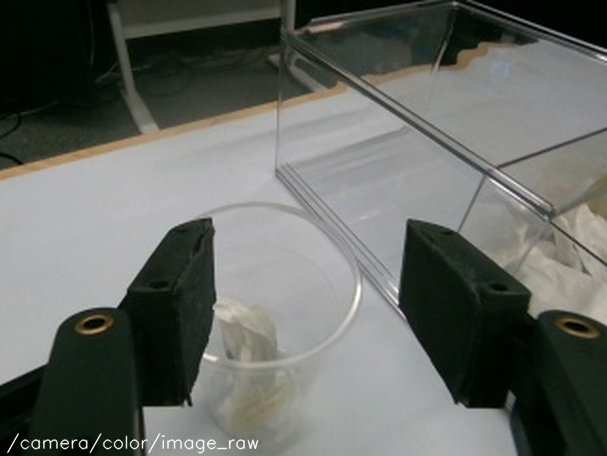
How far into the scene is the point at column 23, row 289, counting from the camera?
23.2 cm.

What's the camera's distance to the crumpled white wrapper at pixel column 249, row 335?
15.9 cm.

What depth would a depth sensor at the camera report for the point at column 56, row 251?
25.4 cm.

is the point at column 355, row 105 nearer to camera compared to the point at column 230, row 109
Yes.

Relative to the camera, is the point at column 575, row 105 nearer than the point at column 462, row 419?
No.

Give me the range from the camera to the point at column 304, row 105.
25.6 cm.

